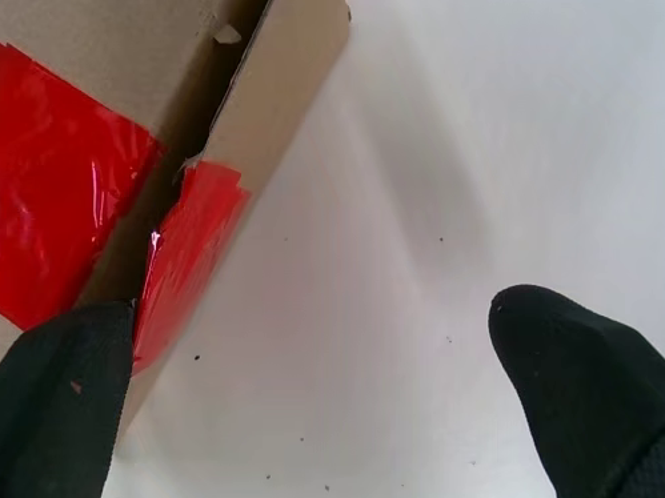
closest between pixel column 245, row 308 and pixel column 56, row 16 ... pixel column 56, row 16
distance pixel column 56, row 16 to pixel column 240, row 87 (millimetres) ... 38
how much farther pixel column 656, row 245 is than pixel column 125, row 232 (millimetres) ... 42
pixel column 335, row 12 distance to camera (millimetres) ... 121
shallower of pixel column 240, row 87 and pixel column 553, row 161 ... pixel column 240, row 87
